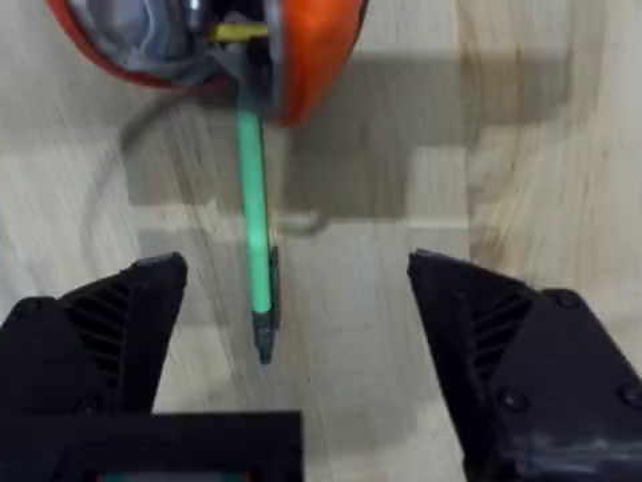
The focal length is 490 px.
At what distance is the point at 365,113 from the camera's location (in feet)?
0.734

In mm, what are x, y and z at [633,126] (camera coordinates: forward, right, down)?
(231, 143, -53)

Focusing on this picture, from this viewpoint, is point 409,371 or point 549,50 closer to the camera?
point 549,50

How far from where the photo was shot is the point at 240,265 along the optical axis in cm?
25.1

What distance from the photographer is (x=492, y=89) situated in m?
0.222

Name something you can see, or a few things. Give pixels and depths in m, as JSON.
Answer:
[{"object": "pen", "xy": [252, 201], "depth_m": 0.231}]

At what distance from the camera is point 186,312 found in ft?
0.852

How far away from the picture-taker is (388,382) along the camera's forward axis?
28.1cm

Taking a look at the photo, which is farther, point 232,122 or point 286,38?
point 232,122

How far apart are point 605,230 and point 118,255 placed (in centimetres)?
24.5

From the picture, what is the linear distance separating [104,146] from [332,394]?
18.1 cm

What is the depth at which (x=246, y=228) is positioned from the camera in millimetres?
240

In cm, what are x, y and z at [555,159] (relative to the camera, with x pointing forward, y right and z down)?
(23.6, 11.0, -3.8)

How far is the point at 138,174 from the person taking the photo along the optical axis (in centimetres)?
23.0

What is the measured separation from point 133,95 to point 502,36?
0.165 m

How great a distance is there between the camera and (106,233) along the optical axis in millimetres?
241

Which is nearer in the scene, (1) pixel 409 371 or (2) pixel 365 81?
(2) pixel 365 81

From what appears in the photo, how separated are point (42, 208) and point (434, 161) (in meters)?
0.192
